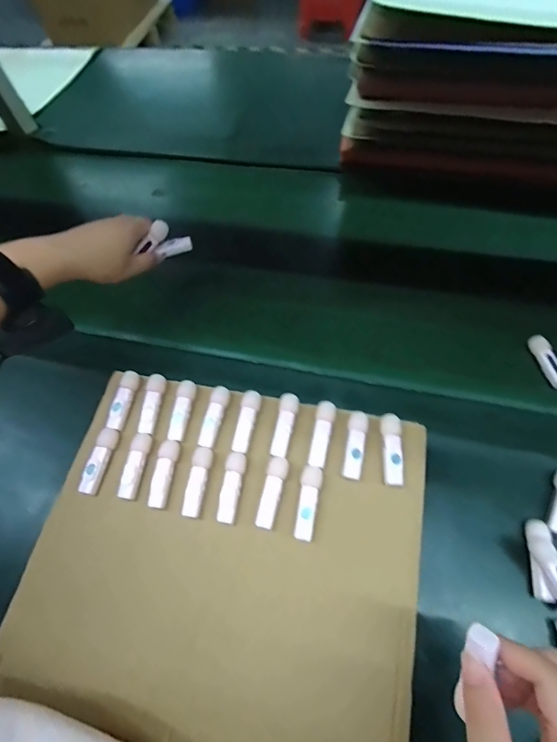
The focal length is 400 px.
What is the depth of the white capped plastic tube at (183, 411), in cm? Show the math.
Edges: (189, 381), (174, 441)
Actual size ≈ 6.5 cm
Size in pixels = √((189 - 174)² + (441 - 381)²) = 62 px
Depth = focal length × actual size / size in pixels = 400 × 6.5 / 62 = 41.9 cm
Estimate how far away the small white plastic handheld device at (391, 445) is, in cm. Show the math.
Edges: (390, 413), (395, 486)
Actual size ≈ 6.9 cm
Size in pixels = √((395 - 390)² + (486 - 413)²) = 73 px
Depth = focal length × actual size / size in pixels = 400 × 6.9 / 73 = 37.8 cm
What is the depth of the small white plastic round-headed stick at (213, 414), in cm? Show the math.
Edges: (223, 387), (204, 447)
Actual size ≈ 6.5 cm
Size in pixels = √((223 - 204)² + (447 - 387)²) = 63 px
Depth = focal length × actual size / size in pixels = 400 × 6.5 / 63 = 41.3 cm
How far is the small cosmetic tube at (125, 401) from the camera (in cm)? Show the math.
Edges: (134, 372), (112, 429)
Actual size ≈ 6.6 cm
Size in pixels = √((134 - 112)² + (429 - 372)²) = 61 px
Depth = focal length × actual size / size in pixels = 400 × 6.6 / 61 = 43.3 cm
